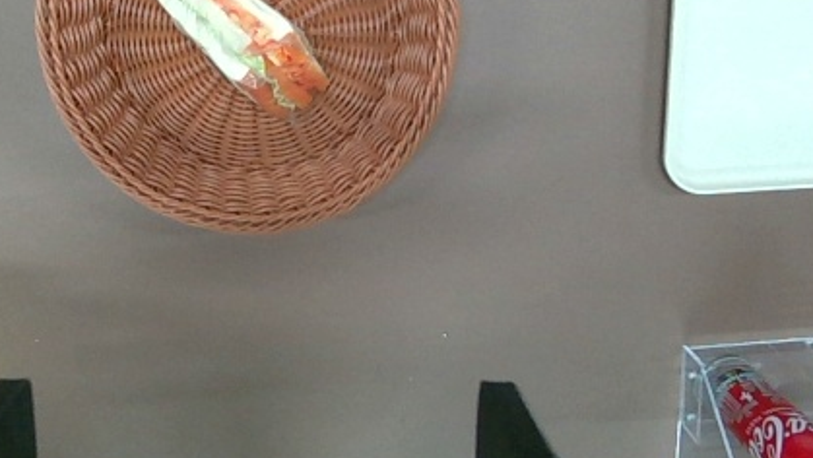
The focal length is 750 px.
Do you know how far the fingertips are from the sandwich?
a. 33.3 centimeters
b. 20.5 centimeters
Answer: a.
